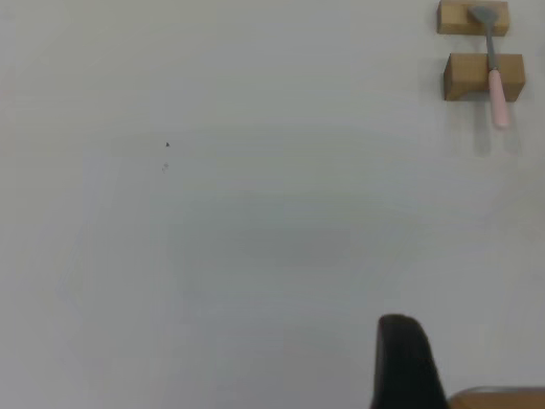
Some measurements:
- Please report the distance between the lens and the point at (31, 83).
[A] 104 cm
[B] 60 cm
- B
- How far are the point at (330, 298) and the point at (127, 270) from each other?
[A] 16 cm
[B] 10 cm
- A
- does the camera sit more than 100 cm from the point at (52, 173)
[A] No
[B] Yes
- A
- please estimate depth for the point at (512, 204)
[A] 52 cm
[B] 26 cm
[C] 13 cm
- A
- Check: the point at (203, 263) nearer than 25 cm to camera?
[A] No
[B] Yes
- A
